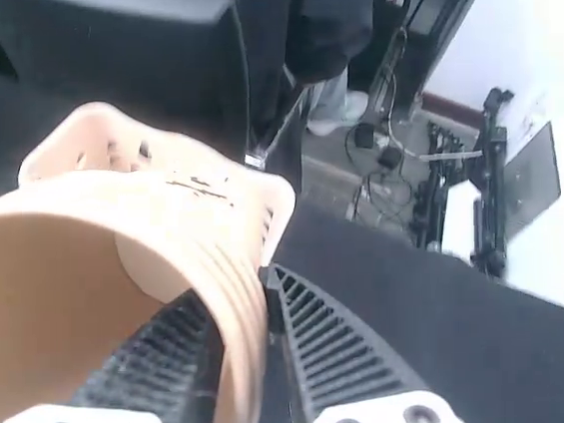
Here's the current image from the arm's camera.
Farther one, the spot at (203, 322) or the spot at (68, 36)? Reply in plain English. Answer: Comparing how far the spot at (203, 322) and the spot at (68, 36) are from the camera, the farther is the spot at (68, 36).
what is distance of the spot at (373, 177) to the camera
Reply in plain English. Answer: The distance from the camera to the spot at (373, 177) is 1.450 metres.
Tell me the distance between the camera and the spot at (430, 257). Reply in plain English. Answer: The distance between the lens and the spot at (430, 257) is 0.474 metres.
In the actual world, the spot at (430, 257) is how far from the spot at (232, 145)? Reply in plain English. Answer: Measured point to point, the spot at (430, 257) and the spot at (232, 145) are 0.270 metres apart.
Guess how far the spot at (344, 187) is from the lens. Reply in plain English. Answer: Relative to the camera, the spot at (344, 187) sits at a depth of 1.401 metres.
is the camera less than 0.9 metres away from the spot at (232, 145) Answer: Yep.
